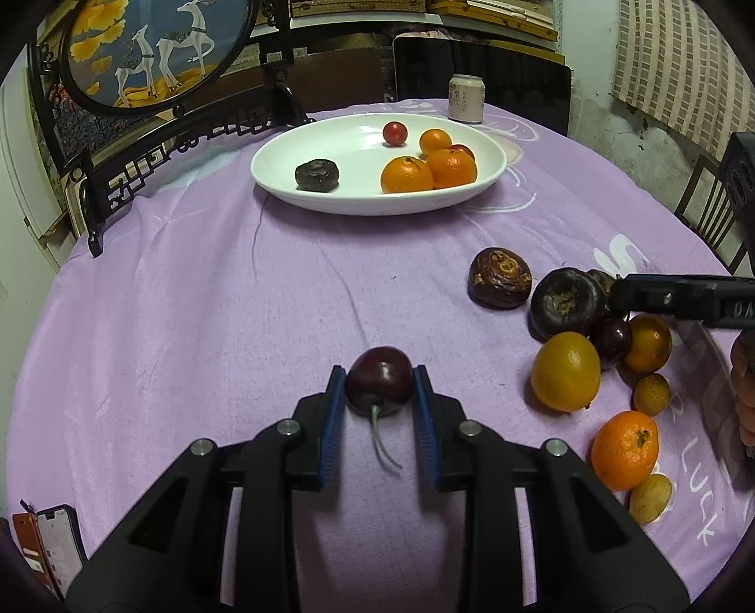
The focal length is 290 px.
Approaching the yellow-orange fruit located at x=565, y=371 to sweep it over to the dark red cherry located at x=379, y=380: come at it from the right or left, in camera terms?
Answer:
right
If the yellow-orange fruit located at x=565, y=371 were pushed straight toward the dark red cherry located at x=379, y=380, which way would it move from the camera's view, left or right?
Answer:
left
